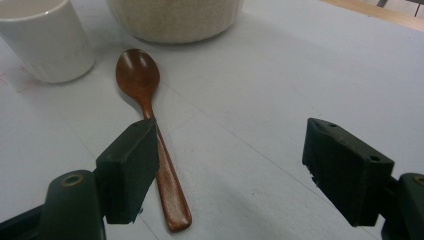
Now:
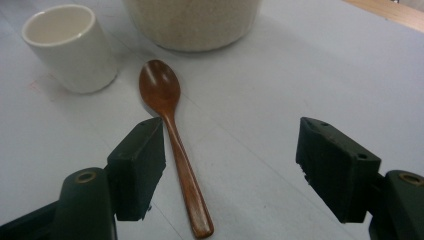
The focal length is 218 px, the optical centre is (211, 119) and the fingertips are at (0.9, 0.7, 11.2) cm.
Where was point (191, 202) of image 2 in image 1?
[166, 190]
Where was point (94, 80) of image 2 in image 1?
[67, 69]
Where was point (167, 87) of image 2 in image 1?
[146, 75]
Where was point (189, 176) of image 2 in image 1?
[164, 162]
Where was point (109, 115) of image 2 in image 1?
[82, 105]
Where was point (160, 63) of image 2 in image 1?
[139, 52]
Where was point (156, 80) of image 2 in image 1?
[134, 69]
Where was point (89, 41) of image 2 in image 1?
[59, 21]
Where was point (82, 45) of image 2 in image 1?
[50, 24]
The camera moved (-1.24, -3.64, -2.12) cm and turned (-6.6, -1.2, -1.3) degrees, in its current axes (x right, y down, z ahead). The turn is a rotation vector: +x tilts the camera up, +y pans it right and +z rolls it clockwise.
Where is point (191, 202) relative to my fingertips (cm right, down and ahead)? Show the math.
Match in image 1: (166, 190)
Lens distortion: small
With the camera's turn undone = (166, 190) rotated by (6.6, 1.2, 1.3) degrees = (171, 162)
Parallax in y = 162 - 202 = -40 px
Pixels from centre = 162 - 119 = 43 px
Depth = (focal length * move down - pixels from centre * move ahead) / parallax = (218 * (-3.64) - 43 * (-2.12)) / (-40) = (-793.52 - (-91.16)) / (-40) = -702.36 / (-40) = 17.6 cm
Right of the camera = (x - centre x) * depth / focal length = (191 - 211) * 17.6 / 218 = -1.6 cm
Down from the camera = (y - centre y) * depth / focal length = (202 - 119) * 17.6 / 218 = 6.7 cm
From the fingertips = (right, down, depth) - fingertips = (-1.6, 6.7, 17.6) - (0.9, 0.7, 11.2) = (-2.5, 6.0, 6.4) cm
Between the fingers? no
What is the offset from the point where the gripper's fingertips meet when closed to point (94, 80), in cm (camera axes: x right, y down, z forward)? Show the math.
Match in image 1: (67, 69)
Lens distortion: small
With the camera's turn undone = (67, 69) rotated by (6.6, 1.2, 1.3) degrees = (70, 39)
Parallax in y = 39 - 80 = -41 px
Pixels from centre = 39 - 119 = -80 px
Depth = (focal length * move down - pixels from centre * move ahead) / parallax = (218 * (-3.64) - (-80) * (-2.12)) / (-41) = (-793.52 - 169.6) / (-41) = -963.12 / (-41) = 23.5 cm
Right of the camera = (x - centre x) * depth / focal length = (94 - 211) * 23.5 / 218 = -12.6 cm
Down from the camera = (y - centre y) * depth / focal length = (80 - 119) * 23.5 / 218 = -4.2 cm
From the fingertips = (right, down, depth) - fingertips = (-12.6, -4.2, 23.5) - (0.9, 0.7, 11.2) = (-13.5, -4.9, 12.3) cm
Between the fingers? no
